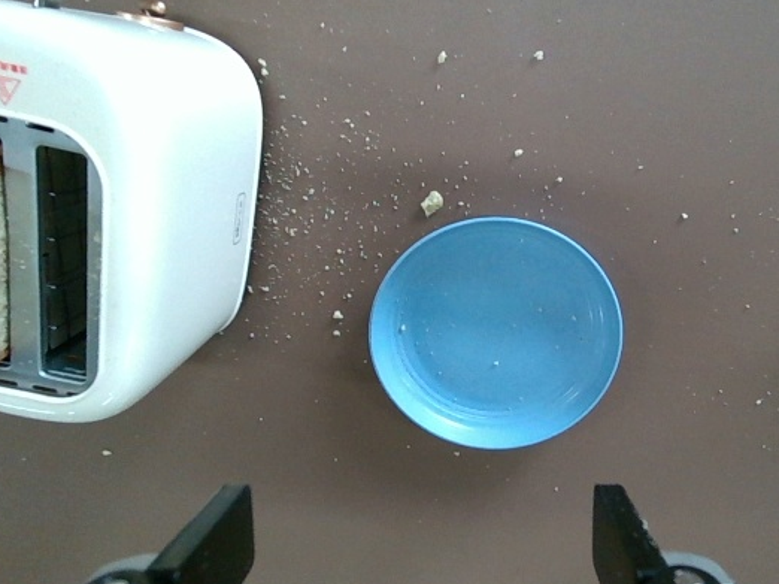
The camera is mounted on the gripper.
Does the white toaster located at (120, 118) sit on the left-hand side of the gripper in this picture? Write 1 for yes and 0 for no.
1

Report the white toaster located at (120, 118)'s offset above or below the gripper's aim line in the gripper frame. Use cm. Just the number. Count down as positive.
-12.8

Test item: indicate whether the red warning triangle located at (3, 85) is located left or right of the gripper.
left

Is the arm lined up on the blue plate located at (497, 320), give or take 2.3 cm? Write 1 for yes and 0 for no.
0

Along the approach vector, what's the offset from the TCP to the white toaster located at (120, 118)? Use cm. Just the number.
11.8

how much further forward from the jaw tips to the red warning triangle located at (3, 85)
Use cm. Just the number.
11.2

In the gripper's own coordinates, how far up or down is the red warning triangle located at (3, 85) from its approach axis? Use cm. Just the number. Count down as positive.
-14.1

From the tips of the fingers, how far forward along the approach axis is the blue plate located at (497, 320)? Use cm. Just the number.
30.2

